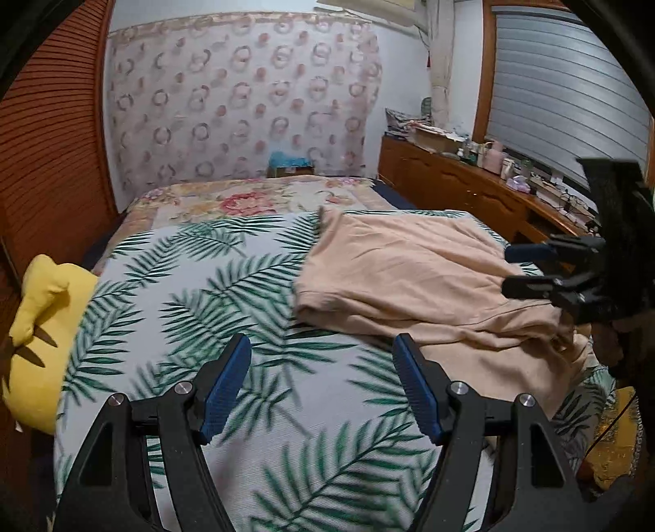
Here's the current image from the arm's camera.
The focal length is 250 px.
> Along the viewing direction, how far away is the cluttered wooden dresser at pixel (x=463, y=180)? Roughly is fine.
1337 mm
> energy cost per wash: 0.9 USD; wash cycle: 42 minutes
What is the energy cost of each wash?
Each wash costs 0.9 USD in energy.
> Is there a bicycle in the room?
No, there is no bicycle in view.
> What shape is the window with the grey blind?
The window is rectangular.
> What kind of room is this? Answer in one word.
Bedroom
